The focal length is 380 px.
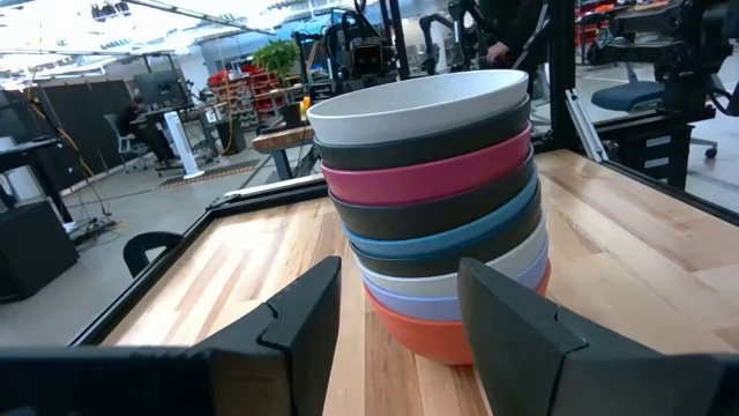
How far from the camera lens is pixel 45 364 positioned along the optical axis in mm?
35

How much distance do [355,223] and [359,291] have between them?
20.2 cm

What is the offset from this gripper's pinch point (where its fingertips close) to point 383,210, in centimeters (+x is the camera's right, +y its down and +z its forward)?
(-0.3, -1.9, 12.1)

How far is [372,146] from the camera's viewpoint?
20.7 centimetres

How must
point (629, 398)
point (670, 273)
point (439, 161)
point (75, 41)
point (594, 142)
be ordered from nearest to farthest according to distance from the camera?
point (629, 398) < point (439, 161) < point (670, 273) < point (594, 142) < point (75, 41)

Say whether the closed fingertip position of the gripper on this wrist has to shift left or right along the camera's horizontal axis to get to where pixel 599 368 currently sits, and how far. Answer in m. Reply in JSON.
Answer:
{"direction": "right", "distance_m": 0.020}

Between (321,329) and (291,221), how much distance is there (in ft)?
2.02

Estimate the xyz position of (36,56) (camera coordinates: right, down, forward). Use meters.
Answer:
(-4.159, -1.922, 4.592)

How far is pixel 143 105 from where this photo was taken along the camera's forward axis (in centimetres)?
512.1

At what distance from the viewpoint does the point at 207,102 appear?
5.30 metres

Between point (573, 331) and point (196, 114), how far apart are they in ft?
19.40

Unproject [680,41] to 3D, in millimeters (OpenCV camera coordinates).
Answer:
(581, -320, 697)

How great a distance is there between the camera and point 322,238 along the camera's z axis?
586 mm

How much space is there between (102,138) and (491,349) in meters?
6.13

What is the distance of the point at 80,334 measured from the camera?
43.9cm

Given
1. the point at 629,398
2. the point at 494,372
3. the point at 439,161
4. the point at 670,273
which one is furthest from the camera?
the point at 670,273

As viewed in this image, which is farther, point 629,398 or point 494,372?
point 494,372

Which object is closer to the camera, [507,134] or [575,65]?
[507,134]

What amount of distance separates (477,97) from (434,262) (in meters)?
0.10

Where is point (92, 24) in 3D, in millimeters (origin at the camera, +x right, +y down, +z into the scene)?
(-3603, -2405, 4776)

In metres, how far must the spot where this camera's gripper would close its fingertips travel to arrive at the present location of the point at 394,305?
0.17

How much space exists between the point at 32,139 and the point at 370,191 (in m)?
4.77

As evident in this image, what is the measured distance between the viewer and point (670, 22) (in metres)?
0.71

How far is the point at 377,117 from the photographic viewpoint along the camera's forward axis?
19.8cm

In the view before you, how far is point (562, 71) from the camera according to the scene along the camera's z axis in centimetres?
68.6

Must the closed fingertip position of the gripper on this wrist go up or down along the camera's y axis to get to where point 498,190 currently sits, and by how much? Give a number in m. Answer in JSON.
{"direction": "up", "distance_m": 0.032}

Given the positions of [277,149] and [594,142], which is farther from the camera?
[277,149]
